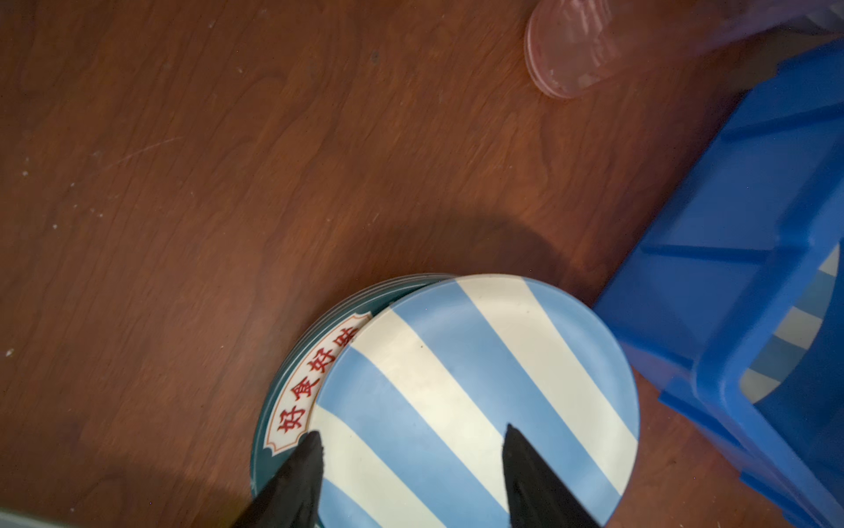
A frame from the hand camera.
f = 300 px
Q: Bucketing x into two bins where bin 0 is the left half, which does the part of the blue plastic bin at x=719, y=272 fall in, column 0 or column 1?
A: column 1
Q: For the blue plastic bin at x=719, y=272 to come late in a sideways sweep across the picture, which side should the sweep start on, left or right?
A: left
